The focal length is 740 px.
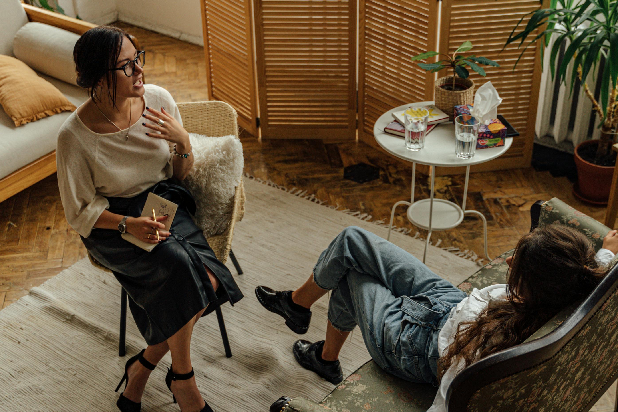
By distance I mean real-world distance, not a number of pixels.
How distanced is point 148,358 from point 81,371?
40 cm

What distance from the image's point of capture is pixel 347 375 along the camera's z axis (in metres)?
2.67

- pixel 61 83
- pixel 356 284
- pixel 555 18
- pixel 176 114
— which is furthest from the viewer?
pixel 61 83

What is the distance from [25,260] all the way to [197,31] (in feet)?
8.35

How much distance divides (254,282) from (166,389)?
2.15ft

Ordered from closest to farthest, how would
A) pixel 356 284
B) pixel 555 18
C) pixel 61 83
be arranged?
pixel 356 284 → pixel 555 18 → pixel 61 83

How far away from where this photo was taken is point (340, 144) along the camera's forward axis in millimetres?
4111

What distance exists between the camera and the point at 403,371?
197 centimetres

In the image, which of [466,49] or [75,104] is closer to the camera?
[466,49]

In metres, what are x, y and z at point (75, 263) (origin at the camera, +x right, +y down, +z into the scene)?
(-1.03, 0.25, 3.26)

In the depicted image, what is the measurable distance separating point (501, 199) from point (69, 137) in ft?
6.97

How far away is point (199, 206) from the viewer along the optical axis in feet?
8.80

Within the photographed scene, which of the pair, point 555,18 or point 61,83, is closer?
point 555,18

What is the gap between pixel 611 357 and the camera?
6.68ft

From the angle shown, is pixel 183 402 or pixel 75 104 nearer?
pixel 183 402

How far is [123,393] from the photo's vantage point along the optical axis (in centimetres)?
255

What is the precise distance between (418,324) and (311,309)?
104 cm

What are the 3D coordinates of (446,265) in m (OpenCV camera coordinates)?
(0.59, 0.26, 3.14)

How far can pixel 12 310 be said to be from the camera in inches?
118

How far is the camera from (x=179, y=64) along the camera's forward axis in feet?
16.6

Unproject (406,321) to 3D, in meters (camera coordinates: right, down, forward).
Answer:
(0.27, 0.32, 2.01)

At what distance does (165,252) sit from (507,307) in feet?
3.70

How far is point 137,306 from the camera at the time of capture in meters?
2.51
